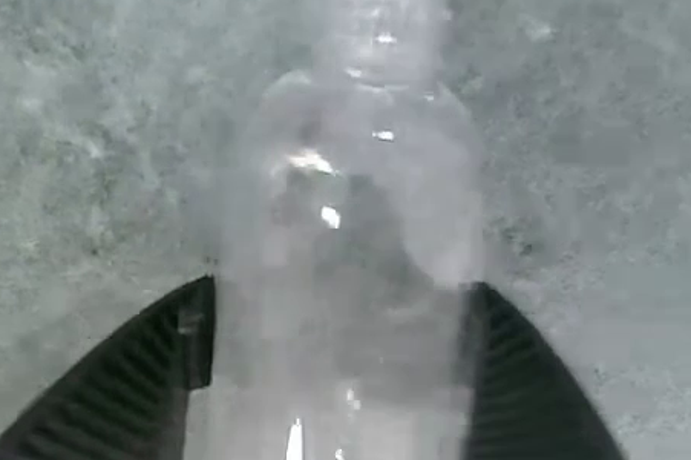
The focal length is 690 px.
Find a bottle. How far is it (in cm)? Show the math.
Position in the image: (353, 244)
Endpoints: (220, 257), (475, 281)
Size in pixels = sqrt((475 - 220)**2 + (281 - 257)**2) = 256 px
Physical size ~ 4.9 cm
Depth = focal length * physical size / size in pixels = 690 * 4.9 / 256 = 13.2 cm
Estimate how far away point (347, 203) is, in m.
0.125
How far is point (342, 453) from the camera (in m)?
0.139
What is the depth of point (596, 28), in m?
0.123
